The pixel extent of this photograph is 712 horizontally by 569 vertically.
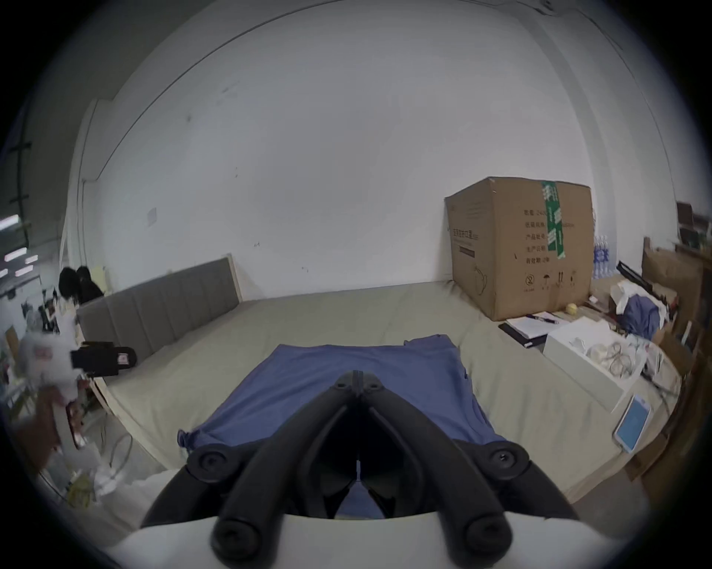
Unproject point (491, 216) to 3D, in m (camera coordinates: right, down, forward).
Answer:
(0.452, -0.229, 0.584)

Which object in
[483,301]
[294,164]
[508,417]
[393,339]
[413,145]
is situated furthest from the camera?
[294,164]

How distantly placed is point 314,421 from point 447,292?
1.066m

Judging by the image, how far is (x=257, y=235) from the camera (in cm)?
136.3

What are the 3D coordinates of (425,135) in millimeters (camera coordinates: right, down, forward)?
(428, -921, 1038)

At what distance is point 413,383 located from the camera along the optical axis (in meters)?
0.448

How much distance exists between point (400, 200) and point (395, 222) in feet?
0.446

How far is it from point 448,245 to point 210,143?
200.1 cm

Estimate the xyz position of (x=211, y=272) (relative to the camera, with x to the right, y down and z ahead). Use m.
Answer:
(-0.973, -0.087, 1.210)

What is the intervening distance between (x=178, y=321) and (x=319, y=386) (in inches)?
39.03

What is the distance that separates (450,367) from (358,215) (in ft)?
3.338

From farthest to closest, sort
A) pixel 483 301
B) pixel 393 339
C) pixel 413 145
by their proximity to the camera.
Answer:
1. pixel 413 145
2. pixel 483 301
3. pixel 393 339

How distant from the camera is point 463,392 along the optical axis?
38.1 cm

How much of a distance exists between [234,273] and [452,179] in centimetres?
165.3

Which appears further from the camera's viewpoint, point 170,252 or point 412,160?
point 170,252

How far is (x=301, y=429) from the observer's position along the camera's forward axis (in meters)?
0.061

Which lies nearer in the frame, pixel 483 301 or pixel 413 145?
pixel 483 301

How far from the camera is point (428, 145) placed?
1057 mm

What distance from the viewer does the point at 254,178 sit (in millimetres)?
1256

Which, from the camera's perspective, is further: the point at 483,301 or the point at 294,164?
the point at 294,164

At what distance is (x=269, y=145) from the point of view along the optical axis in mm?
1176

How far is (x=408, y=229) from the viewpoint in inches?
47.95

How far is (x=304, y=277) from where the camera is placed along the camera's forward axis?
1.394 metres
